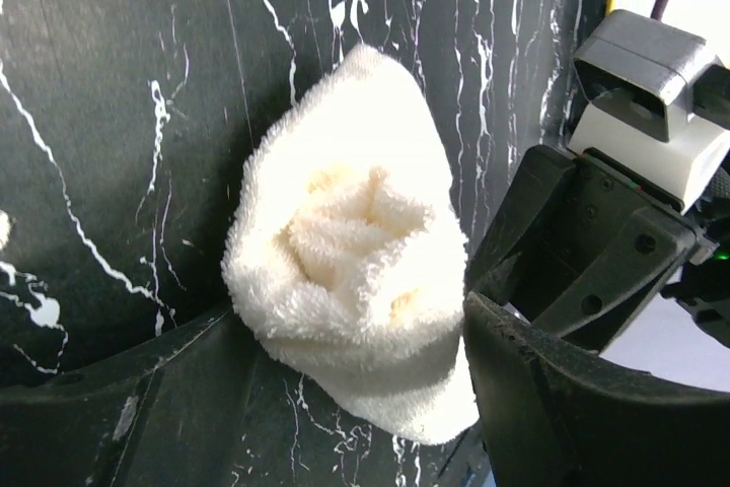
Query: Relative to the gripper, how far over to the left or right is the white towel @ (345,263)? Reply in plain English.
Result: The lateral move that lines the hand up with the white towel is 0.3 cm to the left.
